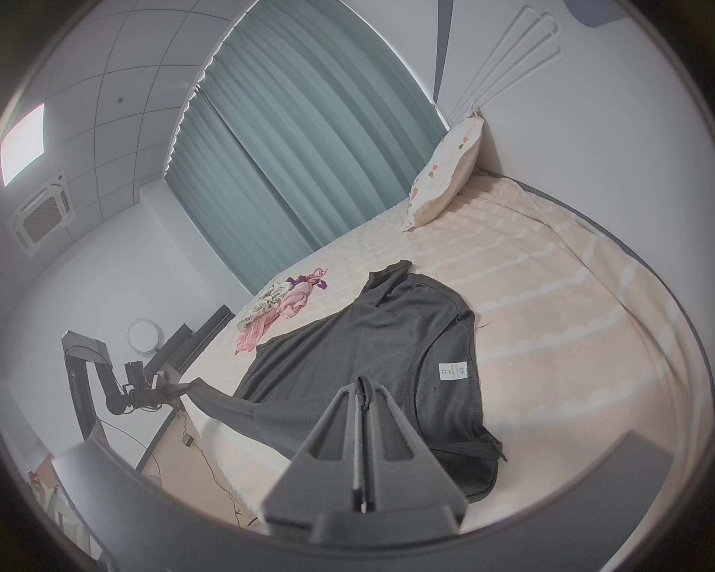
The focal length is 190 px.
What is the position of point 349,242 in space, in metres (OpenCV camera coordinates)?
(-0.042, -0.244, 1.071)

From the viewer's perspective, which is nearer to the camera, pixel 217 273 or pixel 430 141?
pixel 430 141

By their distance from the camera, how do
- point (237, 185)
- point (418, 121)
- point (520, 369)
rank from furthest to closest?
point (237, 185) → point (418, 121) → point (520, 369)

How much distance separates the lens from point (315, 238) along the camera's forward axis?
6.366 ft

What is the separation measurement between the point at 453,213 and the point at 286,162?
163.8cm

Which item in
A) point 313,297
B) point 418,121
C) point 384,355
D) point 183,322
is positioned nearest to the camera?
point 384,355

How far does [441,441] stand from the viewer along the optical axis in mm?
128

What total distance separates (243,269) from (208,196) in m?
1.103

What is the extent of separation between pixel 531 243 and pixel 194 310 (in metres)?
3.235

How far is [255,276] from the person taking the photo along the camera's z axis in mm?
2556

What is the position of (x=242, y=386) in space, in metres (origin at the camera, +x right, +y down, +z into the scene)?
(-0.291, 0.256, 0.415)

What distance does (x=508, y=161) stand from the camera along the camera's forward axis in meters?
0.361

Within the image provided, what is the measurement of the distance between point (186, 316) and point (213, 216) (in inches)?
55.34

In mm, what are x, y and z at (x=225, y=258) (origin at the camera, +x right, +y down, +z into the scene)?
(-1935, -410, 2500)

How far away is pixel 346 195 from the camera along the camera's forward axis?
5.209 feet

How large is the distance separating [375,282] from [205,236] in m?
3.097

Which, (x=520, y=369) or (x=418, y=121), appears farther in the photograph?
(x=418, y=121)

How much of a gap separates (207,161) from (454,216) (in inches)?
102.48

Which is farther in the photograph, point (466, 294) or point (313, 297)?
point (313, 297)

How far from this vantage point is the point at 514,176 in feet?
1.239

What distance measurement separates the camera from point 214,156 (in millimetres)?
1585

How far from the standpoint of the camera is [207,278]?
2.385m

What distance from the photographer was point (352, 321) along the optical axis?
14.77 inches
